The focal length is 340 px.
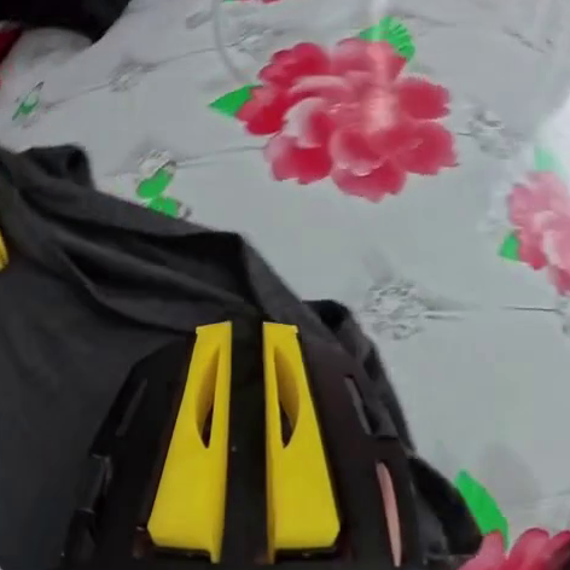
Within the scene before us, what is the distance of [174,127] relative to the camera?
0.215 meters

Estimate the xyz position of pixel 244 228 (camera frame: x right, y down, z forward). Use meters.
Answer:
(-0.022, -0.032, 0.190)

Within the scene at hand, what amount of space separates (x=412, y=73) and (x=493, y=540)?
27.8 cm

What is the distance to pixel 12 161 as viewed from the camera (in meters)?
0.212

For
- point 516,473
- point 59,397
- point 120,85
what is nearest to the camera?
point 516,473

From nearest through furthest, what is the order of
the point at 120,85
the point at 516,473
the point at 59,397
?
the point at 516,473
the point at 59,397
the point at 120,85

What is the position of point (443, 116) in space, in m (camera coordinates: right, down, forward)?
(0.100, -0.104, 0.189)

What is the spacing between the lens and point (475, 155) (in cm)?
18.1

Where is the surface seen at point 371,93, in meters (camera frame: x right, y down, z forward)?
(0.057, -0.121, 0.199)

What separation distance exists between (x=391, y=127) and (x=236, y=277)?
12.9cm

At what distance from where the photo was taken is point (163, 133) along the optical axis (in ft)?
0.706

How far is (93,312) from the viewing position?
18.9 cm

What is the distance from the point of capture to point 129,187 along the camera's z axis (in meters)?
0.209

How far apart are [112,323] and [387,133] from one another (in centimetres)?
19.9

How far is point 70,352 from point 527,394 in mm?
265

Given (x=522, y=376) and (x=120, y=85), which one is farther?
(x=120, y=85)

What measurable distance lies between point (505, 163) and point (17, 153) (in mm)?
353

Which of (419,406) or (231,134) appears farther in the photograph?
(231,134)

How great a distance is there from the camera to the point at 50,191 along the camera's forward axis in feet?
0.660

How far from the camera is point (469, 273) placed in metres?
0.167

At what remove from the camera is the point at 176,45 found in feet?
0.778

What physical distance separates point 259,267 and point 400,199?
8.5 cm
